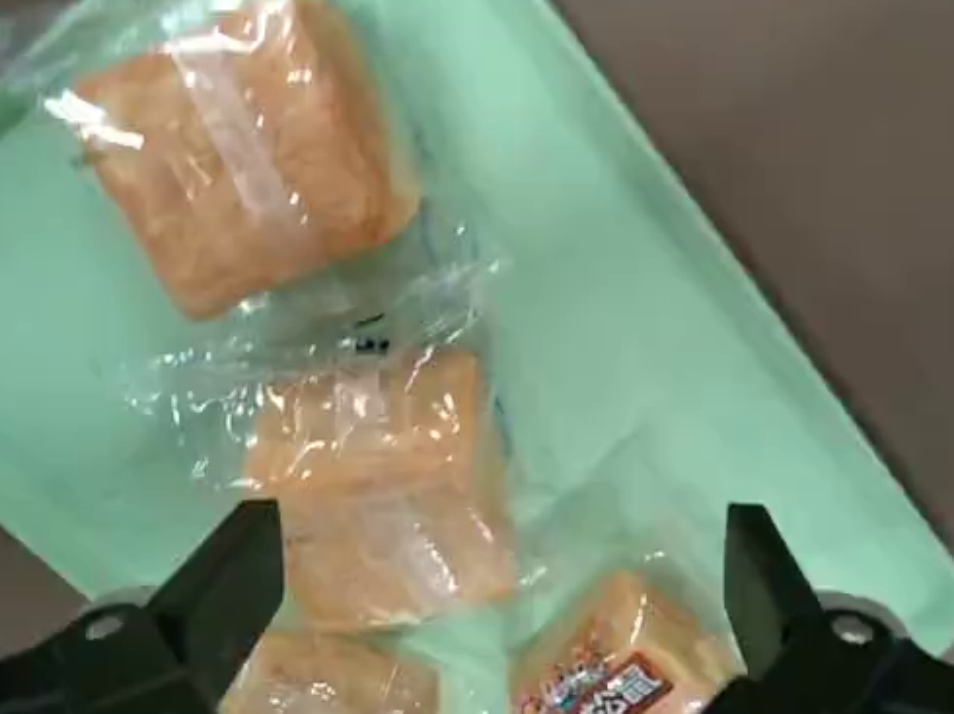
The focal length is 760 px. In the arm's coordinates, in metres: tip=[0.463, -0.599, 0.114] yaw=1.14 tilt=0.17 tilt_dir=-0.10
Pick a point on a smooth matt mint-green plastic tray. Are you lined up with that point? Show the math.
Smooth matt mint-green plastic tray: at (629, 321)
Spot straight below the gripper: (511, 319)
Offset right in the picture ≈ 0.042 m
Offset up in the picture ≈ -0.002 m
Picture right, in the arm's axes = (cos(yaw), sin(yaw)) = (cos(1.14), sin(1.14)) = (0.418, 0.909)
Picture up, in the arm's axes = (-sin(yaw), cos(yaw)) = (-0.909, 0.418)
Move = offset right · picture right + offset up · picture up = 0.042 · (0.418, 0.909) + (-0.002) · (-0.909, 0.418) = (0.019, 0.037) m
New position = tip + move = (0.463, -0.599) + (0.019, 0.037) = (0.482, -0.562) m
Distance to move = √(0.019² + 0.037²) = 0.042 m
Lined up (within 0.02 m)? 0.042 ≥ 0.02, so no
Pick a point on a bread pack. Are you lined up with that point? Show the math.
Bread pack: at (240, 146)
Spot straight below the gripper: (511, 319)
Offset right in the picture ≈ -0.071 m
Offset up in the picture ≈ 0.068 m
Picture right, in the arm's axes = (cos(yaw), sin(yaw)) = (cos(1.14), sin(1.14)) = (0.418, 0.909)
Picture up, in the arm's axes = (-sin(yaw), cos(yaw)) = (-0.909, 0.418)
Move = offset right · picture right + offset up · picture up = -0.071 · (0.418, 0.909) + 0.068 · (-0.909, 0.418) = (-0.091, -0.036) m
New position = tip + move = (0.463, -0.599) + (-0.091, -0.036) = (0.372, -0.635) m
Distance to move = √((-0.091)² + (-0.036)²) = 0.098 m
Lined up (within 0.02 m)? 0.098 ≥ 0.02, so no
